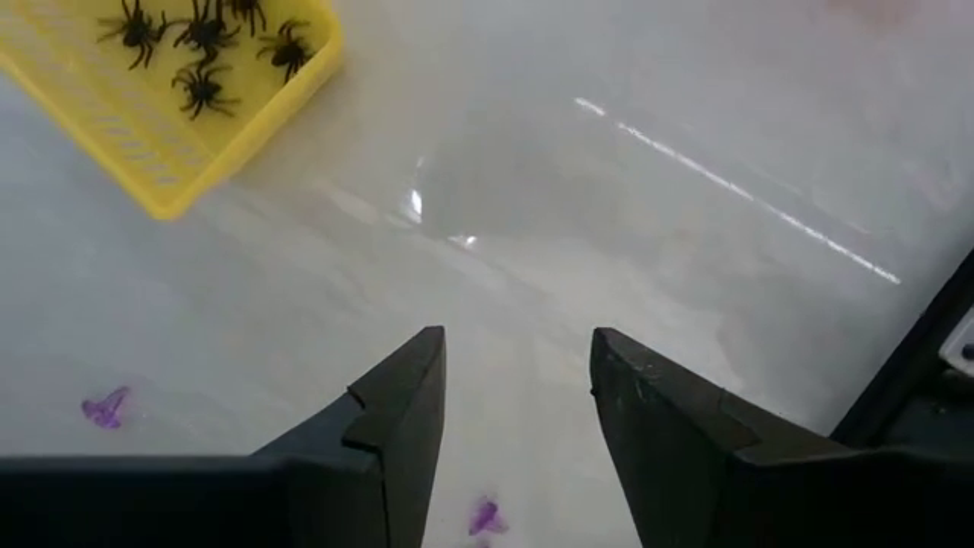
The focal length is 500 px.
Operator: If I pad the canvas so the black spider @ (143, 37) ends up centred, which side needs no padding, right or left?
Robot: Right
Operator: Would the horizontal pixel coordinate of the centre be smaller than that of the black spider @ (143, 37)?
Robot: No
